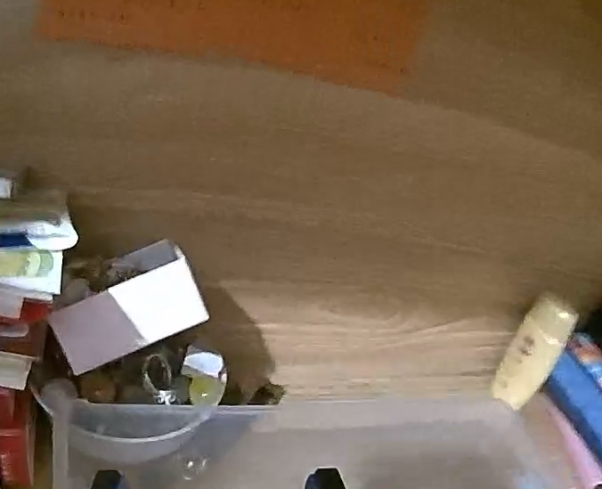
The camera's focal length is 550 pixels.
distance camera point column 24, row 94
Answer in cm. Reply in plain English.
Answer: The z-distance from the camera to point column 24, row 94 is 24.6 cm.
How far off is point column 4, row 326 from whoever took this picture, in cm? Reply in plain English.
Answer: In camera coordinates, point column 4, row 326 has a depth of 18.6 cm.
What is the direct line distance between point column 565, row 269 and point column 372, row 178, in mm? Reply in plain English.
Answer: The distance separating point column 565, row 269 and point column 372, row 178 is roughly 212 mm.
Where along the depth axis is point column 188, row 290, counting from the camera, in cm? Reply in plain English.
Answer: In this image, the depth of point column 188, row 290 is roughly 25.1 cm.
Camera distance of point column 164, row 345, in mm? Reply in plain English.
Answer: Seen from the camera, point column 164, row 345 lies at a depth of 282 mm.
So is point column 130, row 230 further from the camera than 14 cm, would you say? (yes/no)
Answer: yes
